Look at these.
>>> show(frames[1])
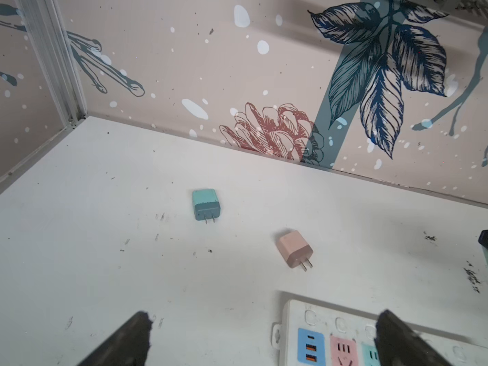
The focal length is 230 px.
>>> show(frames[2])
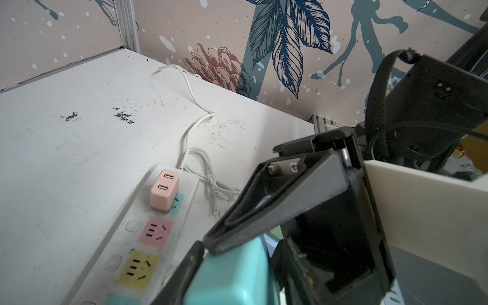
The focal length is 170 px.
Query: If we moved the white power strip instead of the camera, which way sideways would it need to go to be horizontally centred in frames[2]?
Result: Right.
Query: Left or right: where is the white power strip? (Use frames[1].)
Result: Right.
